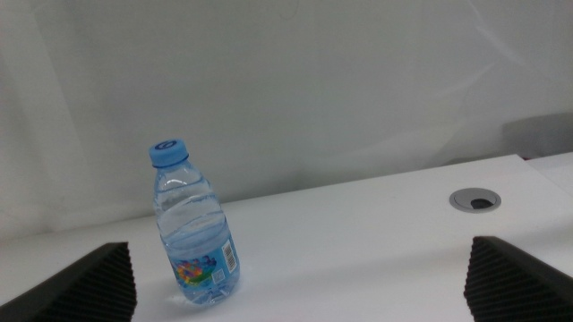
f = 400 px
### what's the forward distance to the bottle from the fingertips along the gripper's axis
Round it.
About 23 centimetres

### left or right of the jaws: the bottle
Left

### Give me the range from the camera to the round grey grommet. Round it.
About 49 centimetres

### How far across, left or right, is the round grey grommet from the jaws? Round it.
Right by 22 centimetres

